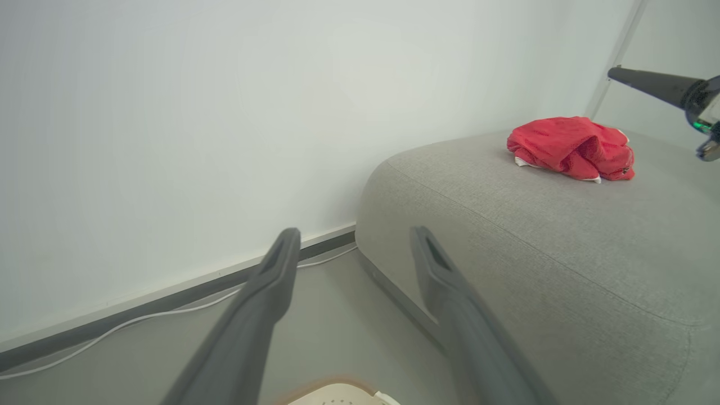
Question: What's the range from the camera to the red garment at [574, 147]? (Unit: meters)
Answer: 0.430 meters

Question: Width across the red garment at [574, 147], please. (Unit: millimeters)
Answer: 98 millimeters

